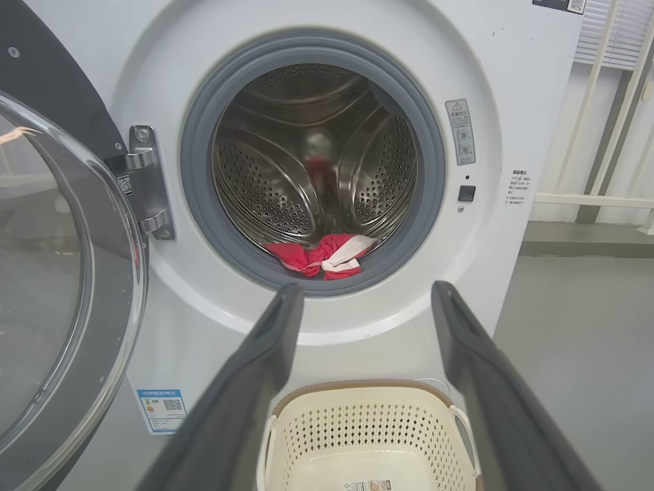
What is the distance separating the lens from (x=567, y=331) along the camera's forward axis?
2.990 ft

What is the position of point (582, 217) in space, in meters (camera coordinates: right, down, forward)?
(1.354, -0.154, 1.611)

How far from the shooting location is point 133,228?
0.946 feet

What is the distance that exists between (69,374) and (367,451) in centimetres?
49.3

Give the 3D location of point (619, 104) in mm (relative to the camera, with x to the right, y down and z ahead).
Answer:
(1308, -640, 1338)

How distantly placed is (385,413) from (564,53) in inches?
23.80

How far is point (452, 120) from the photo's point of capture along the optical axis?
418mm

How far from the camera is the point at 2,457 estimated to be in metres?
0.265

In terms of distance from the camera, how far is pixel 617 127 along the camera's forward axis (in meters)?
1.351

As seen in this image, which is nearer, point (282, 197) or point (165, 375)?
point (165, 375)

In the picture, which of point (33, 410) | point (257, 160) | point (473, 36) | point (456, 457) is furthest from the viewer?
point (257, 160)

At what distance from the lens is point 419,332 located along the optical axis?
53.2 centimetres

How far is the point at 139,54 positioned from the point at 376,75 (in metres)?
0.258

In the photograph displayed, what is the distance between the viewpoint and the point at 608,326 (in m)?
0.930

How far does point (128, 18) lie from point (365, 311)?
46.4 centimetres

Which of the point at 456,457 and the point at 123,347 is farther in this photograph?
the point at 456,457

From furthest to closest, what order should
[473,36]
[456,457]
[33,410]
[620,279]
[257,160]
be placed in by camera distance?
[620,279]
[257,160]
[456,457]
[473,36]
[33,410]

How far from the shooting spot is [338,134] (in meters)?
0.773

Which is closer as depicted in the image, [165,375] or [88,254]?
[88,254]

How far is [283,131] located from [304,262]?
378 millimetres

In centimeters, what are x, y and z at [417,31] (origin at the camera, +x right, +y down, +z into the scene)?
(10.3, -24.3, 37.6)

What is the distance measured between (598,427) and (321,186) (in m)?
0.826

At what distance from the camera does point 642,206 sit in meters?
1.422
